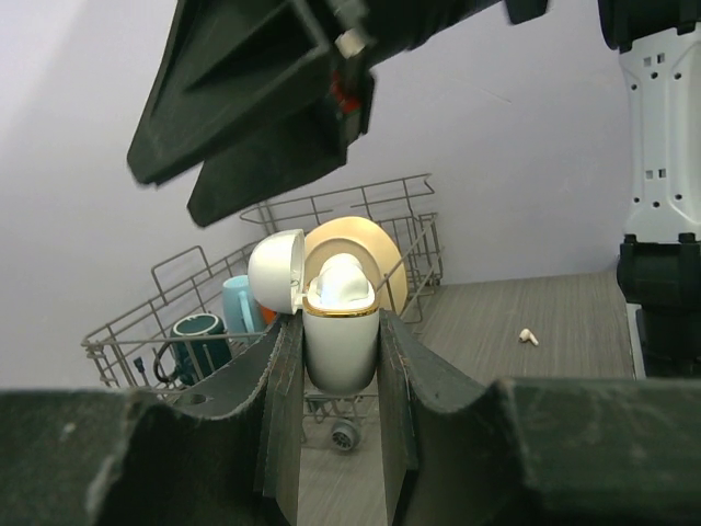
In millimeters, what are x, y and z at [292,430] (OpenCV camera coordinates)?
(-14, 40, 105)

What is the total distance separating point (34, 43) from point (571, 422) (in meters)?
0.863

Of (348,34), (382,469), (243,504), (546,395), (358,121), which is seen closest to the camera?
(546,395)

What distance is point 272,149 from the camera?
20.9 cm

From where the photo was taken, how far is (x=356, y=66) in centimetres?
16.2

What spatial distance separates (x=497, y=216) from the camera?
0.803m

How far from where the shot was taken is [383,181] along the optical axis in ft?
2.881

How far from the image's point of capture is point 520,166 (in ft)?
2.472

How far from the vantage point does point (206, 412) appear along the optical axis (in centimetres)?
6.3

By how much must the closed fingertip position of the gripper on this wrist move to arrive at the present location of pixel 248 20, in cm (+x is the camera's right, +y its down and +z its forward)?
(-3.3, -10.4, 0.0)

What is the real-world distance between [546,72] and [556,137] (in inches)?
4.12

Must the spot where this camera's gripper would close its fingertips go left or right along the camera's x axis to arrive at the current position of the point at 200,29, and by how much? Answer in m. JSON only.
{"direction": "left", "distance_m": 0.050}

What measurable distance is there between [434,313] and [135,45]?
2.420 ft

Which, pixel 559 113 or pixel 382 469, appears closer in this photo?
pixel 382 469

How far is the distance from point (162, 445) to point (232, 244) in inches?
37.84

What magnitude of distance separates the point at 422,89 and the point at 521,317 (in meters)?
0.439

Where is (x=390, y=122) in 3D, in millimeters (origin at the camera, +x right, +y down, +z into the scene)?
(76, -277, 831)

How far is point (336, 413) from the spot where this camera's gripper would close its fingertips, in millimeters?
444

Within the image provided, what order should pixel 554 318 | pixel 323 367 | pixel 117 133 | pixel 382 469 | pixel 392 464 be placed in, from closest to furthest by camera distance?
1. pixel 392 464
2. pixel 323 367
3. pixel 382 469
4. pixel 554 318
5. pixel 117 133

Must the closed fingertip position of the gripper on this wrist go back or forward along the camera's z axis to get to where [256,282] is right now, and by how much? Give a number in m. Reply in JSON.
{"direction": "back", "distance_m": 0.030}

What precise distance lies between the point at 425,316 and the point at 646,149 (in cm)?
42.9

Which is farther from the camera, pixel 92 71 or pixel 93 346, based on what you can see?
pixel 92 71

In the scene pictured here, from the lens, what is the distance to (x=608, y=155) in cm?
69.1

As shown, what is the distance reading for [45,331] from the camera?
0.625m

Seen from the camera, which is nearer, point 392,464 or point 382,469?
point 392,464

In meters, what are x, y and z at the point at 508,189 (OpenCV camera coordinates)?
(0.285, -0.138, 0.776)

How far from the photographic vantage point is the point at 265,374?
8.8 centimetres
